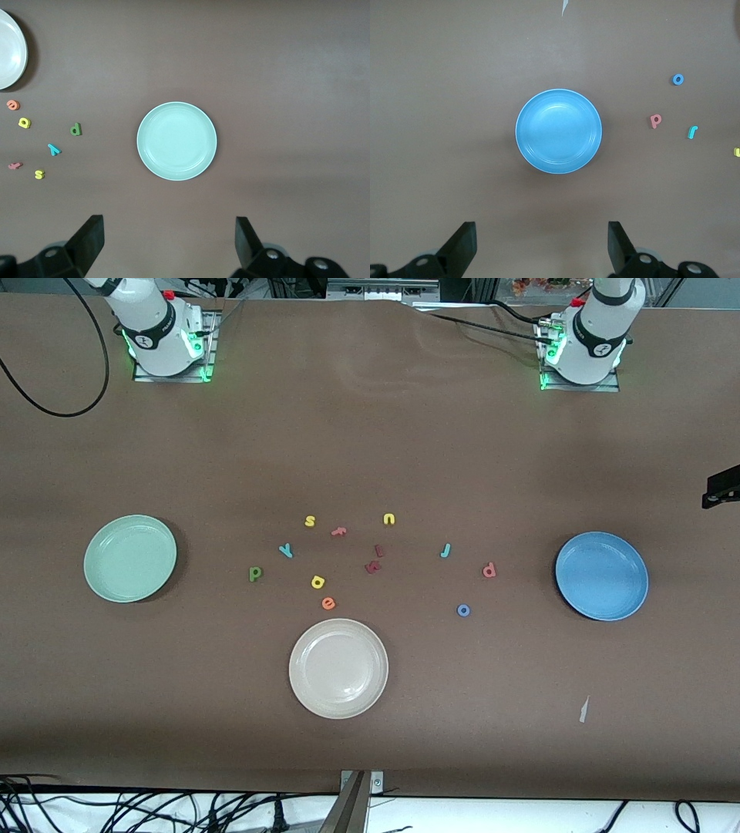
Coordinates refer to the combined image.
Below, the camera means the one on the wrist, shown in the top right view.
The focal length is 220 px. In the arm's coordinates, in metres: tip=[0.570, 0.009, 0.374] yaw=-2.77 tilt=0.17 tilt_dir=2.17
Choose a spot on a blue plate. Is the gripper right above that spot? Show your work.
Blue plate: at (559, 131)
Where the gripper would land: (545, 127)
Offset right in the image ≈ 0.031 m
Offset up in the image ≈ -0.008 m
Image right, in the arm's axes = (cos(yaw), sin(yaw)) = (cos(-2.77), sin(-2.77)) = (-0.932, -0.363)
Image up, in the arm's axes = (-sin(yaw), cos(yaw)) = (0.363, -0.932)
Move = offset right · image right + offset up · image up = 0.031 · (-0.932, -0.363) + (-0.008) · (0.363, -0.932) = (-0.032, -0.004) m
Target = tip + move = (0.570, 0.009) + (-0.032, -0.004) = (0.538, 0.005) m
Distance to move = √((-0.032)² + (-0.004)²) = 0.032 m
Lined up (within 0.02 m)? 0.032 ≥ 0.02, so no
